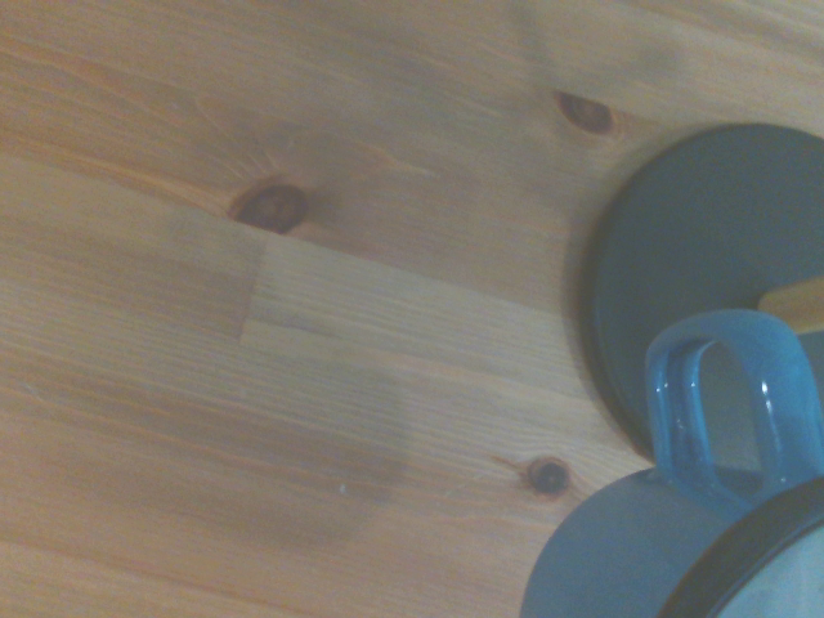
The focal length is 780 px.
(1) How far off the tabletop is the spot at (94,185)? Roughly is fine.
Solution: The spot at (94,185) is 0 cm above the tabletop.
